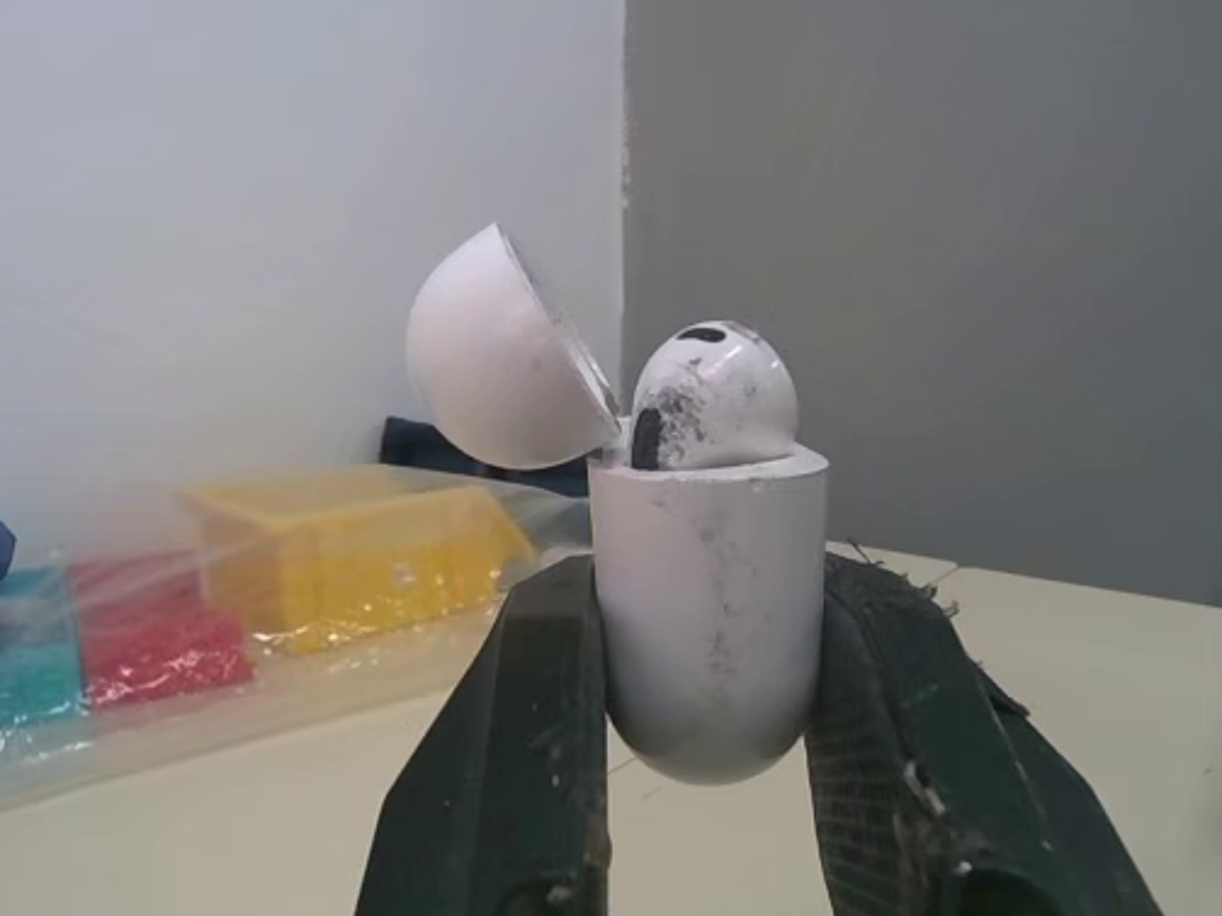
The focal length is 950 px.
How much jaw opening does the lid at (513, 387) require? In m, please. Number only.
Answer:
0.014
Roughly how long would you say the lid at (513, 387) is? In m, please. Number only.
Answer:
0.020
Estimate the distance from the camera to the lid at (513, 387). In m, please. Number only.
Answer:
0.080
